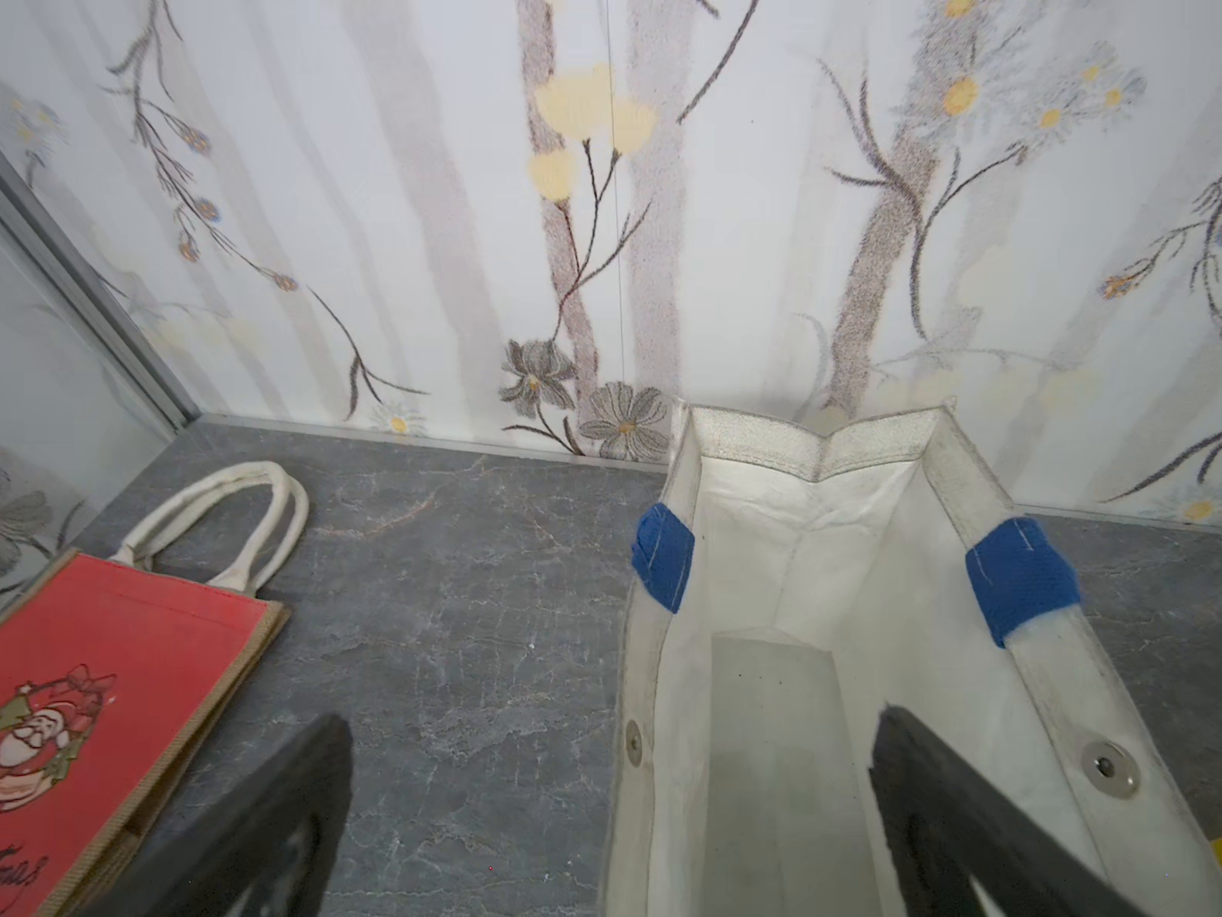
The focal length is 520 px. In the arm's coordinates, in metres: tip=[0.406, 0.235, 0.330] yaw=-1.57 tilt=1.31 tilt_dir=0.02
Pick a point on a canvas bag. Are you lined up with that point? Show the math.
Canvas bag: at (826, 557)
Where the gripper would land if lowered vertically: (638, 874)
Offset right in the image ≈ 0.118 m
Offset up in the image ≈ 0.162 m
Image right, in the arm's axes = (cos(yaw), sin(yaw)) = (cos(-1.57), sin(-1.57)) = (0.001, -1.000)
Image up, in the arm's axes = (-sin(yaw), cos(yaw)) = (1.000, 0.001)
Move = offset right × image right + offset up × image up = 0.118 × (0.001, -1.000) + 0.162 × (1.000, 0.001) = (0.162, -0.118) m
Goal = tip + move = (0.406, 0.235) + (0.162, -0.118) = (0.568, 0.117) m
Length of the move = √(0.162² + (-0.118)²) = 0.200 m
Lined up (within 0.02 m)? 0.200 ≥ 0.02, so no
